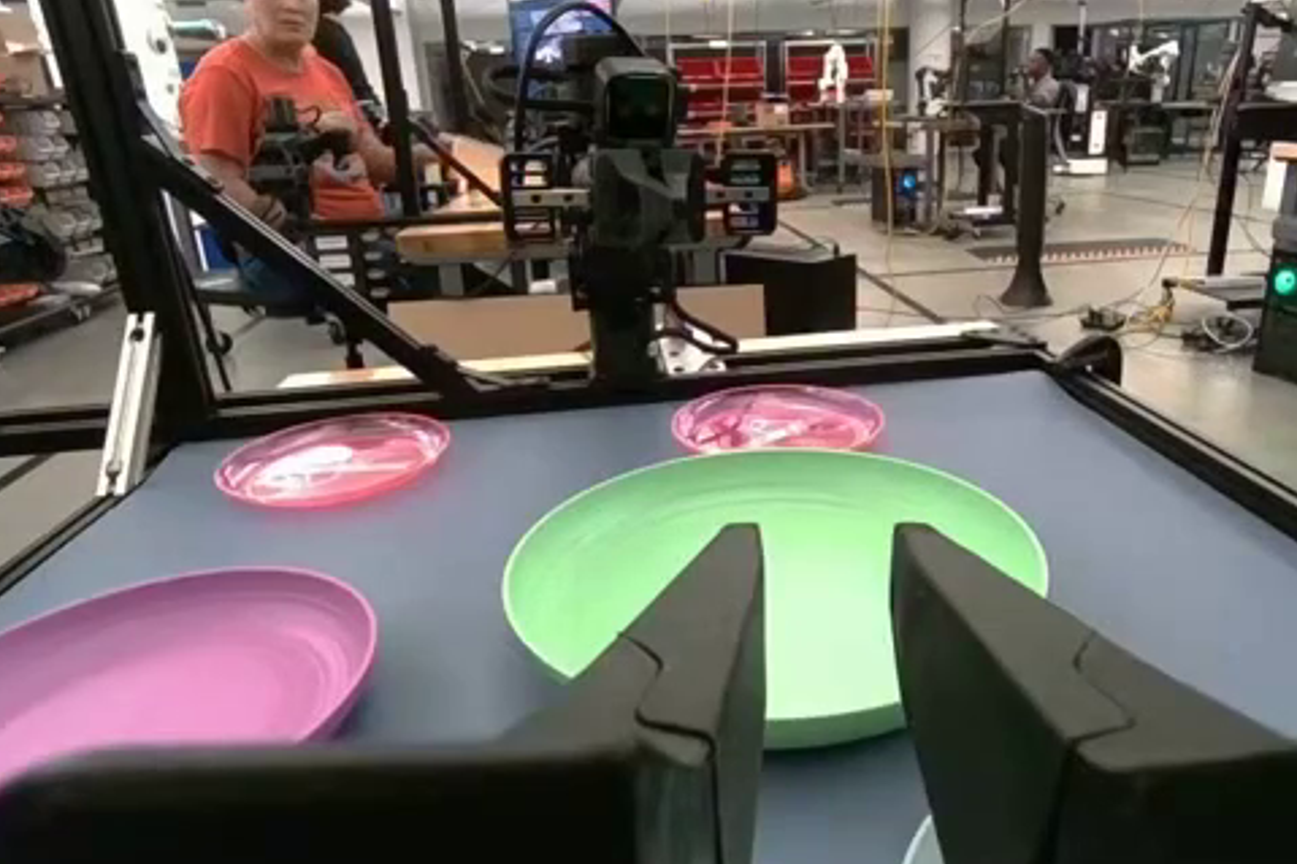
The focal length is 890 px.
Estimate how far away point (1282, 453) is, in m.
2.787
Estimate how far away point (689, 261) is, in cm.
77.5
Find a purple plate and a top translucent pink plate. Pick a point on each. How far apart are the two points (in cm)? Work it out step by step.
Purple plate: pixel (215, 656), depth ≈ 41.3 cm
Top translucent pink plate: pixel (770, 418), depth ≈ 69.8 cm
Gap in the image plane ≈ 29.5 cm
Depth gap = 69.8 − 41.3 = 28.5 cm
Total distance = √(gap in the image plane² + depth gap²) = √(29.5² + 28.5²) = 41.0 cm
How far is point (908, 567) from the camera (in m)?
0.095
